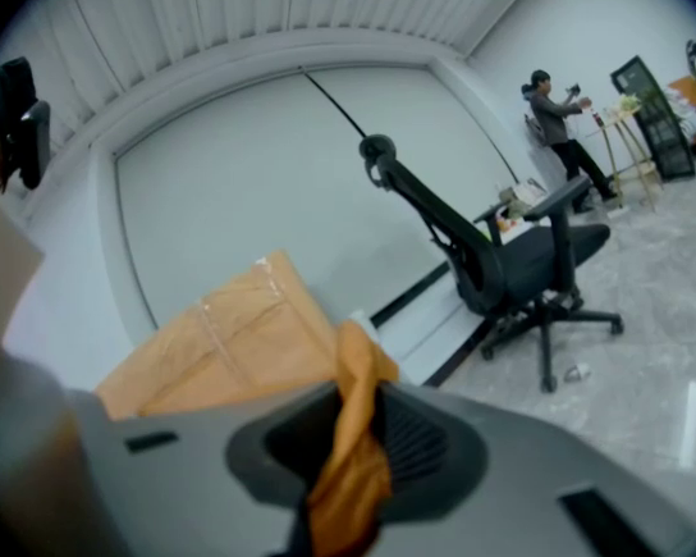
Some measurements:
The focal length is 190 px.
The camera is separated from point (308, 154) by 112.4 cm.
A string stretched from point (308, 154) to point (256, 250) would measure 70.5 cm.
The additional distance from the camera to point (328, 150), beyond point (314, 286), is 15.7 cm.
Comparing how far point (302, 296) and point (256, 250) are from the camera, the farther is point (256, 250).
Along the camera's viewing axis, point (459, 354) is 91.8 cm out.
Point (300, 307) lies at roughly 73.3 cm from the camera.
